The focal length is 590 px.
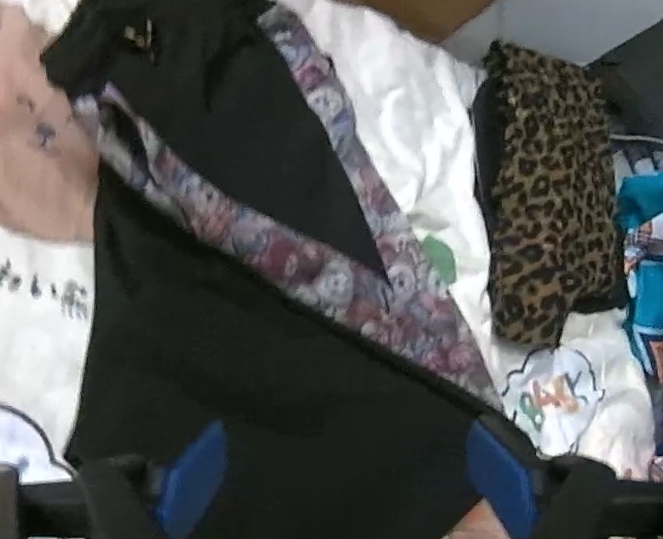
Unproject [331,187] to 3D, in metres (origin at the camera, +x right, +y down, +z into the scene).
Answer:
(-0.001, -0.068, 0.487)

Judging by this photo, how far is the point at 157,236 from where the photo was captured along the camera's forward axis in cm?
38.2

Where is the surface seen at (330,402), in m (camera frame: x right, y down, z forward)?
(-0.001, 0.098, 0.427)

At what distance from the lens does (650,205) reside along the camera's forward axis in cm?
65.2

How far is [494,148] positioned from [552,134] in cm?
6.8

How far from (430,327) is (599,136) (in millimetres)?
348

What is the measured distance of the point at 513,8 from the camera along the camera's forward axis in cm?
61.2

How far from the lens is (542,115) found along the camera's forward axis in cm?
58.8

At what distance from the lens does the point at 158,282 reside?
0.374 meters

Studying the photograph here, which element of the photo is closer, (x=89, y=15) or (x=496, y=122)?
(x=89, y=15)

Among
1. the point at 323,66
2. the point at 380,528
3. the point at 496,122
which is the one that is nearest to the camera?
the point at 380,528

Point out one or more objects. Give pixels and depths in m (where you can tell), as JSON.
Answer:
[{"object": "black garment", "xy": [265, 368], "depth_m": 0.404}, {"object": "patterned bear-print band", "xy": [320, 273]}, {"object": "leopard-print cloth", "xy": [551, 209], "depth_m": 0.561}]

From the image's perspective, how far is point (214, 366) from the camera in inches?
14.98

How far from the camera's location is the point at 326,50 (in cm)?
55.1

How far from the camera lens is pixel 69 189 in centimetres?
37.9

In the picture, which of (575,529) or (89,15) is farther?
(89,15)

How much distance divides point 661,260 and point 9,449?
710 millimetres

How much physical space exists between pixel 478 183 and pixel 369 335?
232 millimetres
